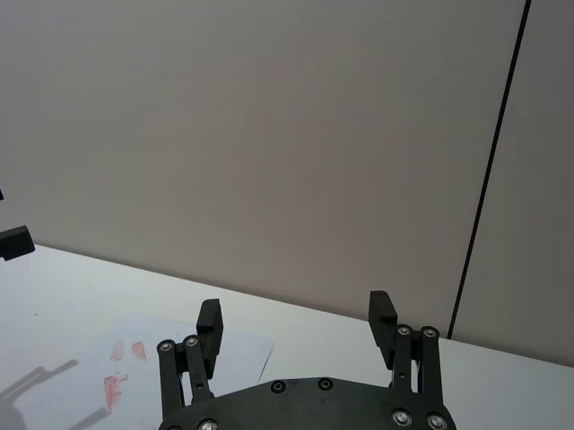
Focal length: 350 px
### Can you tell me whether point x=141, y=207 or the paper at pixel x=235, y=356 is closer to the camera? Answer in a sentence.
In the comparison between point x=141, y=207 and the paper at pixel x=235, y=356, the closer to the camera is the paper at pixel x=235, y=356.

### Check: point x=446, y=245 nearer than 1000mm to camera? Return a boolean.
true

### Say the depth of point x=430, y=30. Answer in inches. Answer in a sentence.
Relative to the camera, point x=430, y=30 sits at a depth of 14.5in.

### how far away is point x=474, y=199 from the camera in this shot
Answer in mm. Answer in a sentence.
The distance from the camera to point x=474, y=199 is 407mm.

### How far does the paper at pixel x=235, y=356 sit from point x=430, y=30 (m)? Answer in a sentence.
Measured point to point, point x=430, y=30 and the paper at pixel x=235, y=356 are 0.410m apart.

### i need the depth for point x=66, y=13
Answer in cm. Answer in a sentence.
From where the picture was taken, point x=66, y=13 is about 47.2cm away.

